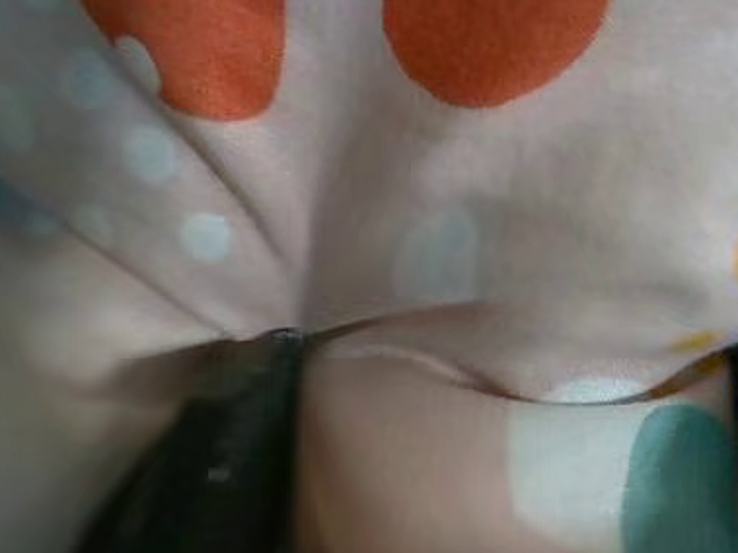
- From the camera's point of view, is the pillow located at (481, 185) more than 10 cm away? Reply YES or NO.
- NO
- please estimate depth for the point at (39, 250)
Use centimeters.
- It's about 10.9 cm away.
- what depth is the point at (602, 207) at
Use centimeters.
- 7.5 cm, roughly.
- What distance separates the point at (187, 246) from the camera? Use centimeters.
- Looks like 10.0 cm.
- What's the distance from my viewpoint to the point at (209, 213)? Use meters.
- Maybe 0.097 m.
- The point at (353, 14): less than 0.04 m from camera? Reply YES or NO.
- NO
